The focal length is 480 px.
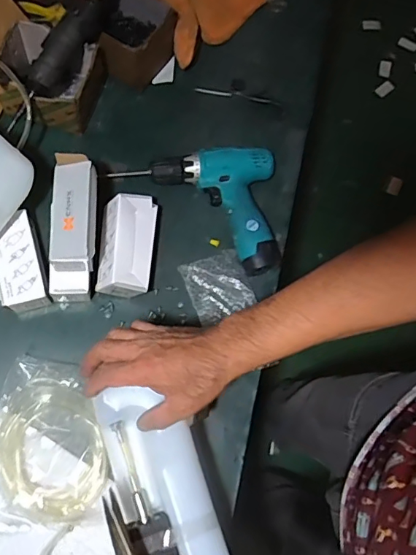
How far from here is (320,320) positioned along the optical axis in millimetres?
442

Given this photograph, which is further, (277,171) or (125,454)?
(277,171)

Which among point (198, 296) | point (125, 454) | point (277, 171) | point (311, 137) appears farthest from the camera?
point (311, 137)

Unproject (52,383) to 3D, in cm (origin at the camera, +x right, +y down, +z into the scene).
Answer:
(-21.1, 14.1, 63.2)

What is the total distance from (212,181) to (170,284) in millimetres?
164

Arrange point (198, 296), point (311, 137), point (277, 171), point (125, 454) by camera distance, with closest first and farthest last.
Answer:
1. point (125, 454)
2. point (198, 296)
3. point (277, 171)
4. point (311, 137)

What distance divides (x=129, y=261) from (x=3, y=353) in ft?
0.726

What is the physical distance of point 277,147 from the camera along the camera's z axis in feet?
2.581

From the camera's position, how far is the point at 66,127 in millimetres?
732

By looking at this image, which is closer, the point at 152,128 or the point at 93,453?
the point at 93,453

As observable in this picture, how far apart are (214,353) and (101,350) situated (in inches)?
4.87

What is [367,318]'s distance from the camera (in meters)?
0.431

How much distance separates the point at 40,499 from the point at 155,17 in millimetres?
717

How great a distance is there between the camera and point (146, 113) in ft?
2.543

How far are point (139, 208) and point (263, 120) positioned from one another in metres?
0.273

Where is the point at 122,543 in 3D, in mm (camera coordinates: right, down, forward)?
(-85, 251, 464)

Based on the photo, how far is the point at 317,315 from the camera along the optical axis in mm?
443

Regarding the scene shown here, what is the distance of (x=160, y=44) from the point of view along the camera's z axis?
70.7cm

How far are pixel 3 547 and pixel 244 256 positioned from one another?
0.487 m

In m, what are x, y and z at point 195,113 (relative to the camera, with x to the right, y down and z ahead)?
(-0.025, -0.272, 0.789)

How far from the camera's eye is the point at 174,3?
0.775 m

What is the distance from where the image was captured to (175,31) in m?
0.761

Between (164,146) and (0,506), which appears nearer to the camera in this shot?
(0,506)
